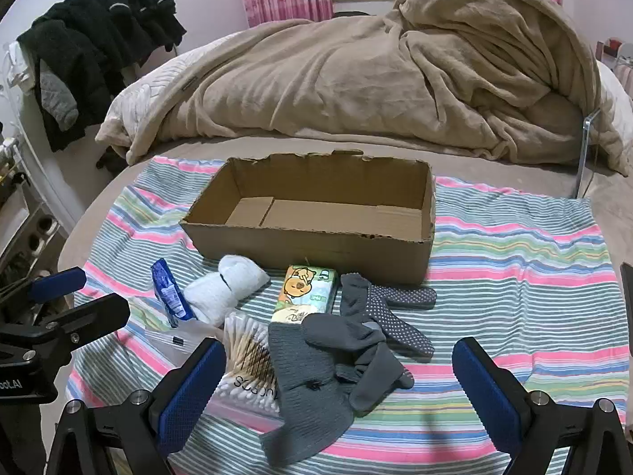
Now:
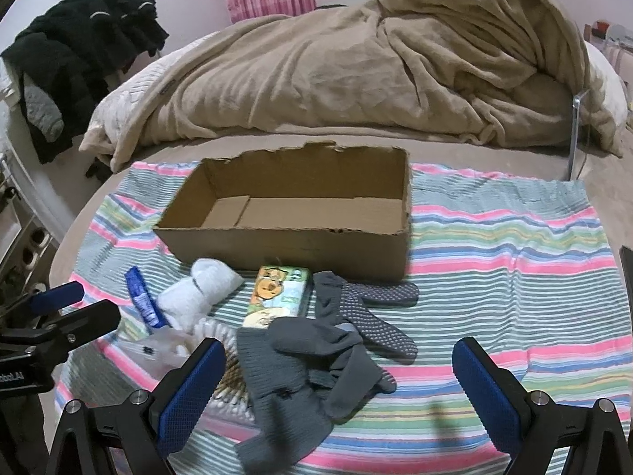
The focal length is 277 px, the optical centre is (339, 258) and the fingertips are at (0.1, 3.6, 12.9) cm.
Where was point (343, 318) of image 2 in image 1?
[369, 317]
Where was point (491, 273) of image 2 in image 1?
[502, 282]
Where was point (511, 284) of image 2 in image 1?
[519, 293]
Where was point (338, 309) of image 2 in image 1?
[364, 309]
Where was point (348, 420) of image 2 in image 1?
[368, 412]
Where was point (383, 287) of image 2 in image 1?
[404, 291]
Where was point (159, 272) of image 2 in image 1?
[182, 266]
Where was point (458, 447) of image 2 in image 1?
[470, 438]
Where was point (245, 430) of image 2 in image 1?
[269, 422]
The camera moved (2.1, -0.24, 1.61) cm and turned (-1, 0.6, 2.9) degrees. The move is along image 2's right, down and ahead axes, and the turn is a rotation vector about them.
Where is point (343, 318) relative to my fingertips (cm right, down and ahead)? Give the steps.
Match in image 1: (369, 317)
Lens distortion: small
Corrected for the turn = (369, 317) rotated by (1, -0.6, -2.9) degrees = (369, 310)
Parallax in x = 369 - 343 = 26 px
Pixels from centre = 369 - 339 = 30 px
Depth = (focal length * move right - pixels from centre * move ahead) / parallax = (277 * 2.1 - 30 * 1.61) / 26 = (581.7 - 48.3) / 26 = 533.4 / 26 = 20.5 cm
Right of the camera = (x - centre x) * depth / focal length = (343 - 339) * 20.5 / 277 = 0.3 cm
Down from the camera = (y - centre y) * depth / focal length = (318 - 258) * 20.5 / 277 = 4.4 cm
Offset = (right, down, depth) - fingertips = (0.3, 4.4, 20.5) - (0.1, 3.6, 12.9) = (0.2, 0.8, 7.6) cm
Between the fingers? no
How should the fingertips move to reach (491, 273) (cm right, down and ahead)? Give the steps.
Match in image 1: (502, 282)
Lens distortion: too large to triangulate
Estimated depth ≈ 22.6 cm
Right of the camera ≈ 14.0 cm
Down from the camera ≈ 1.4 cm
Offset = (right, down, depth) - fingertips = (14.0, 1.4, 22.6) - (0.1, 3.6, 12.9) = (13.9, -2.2, 9.7) cm
Between the fingers? no
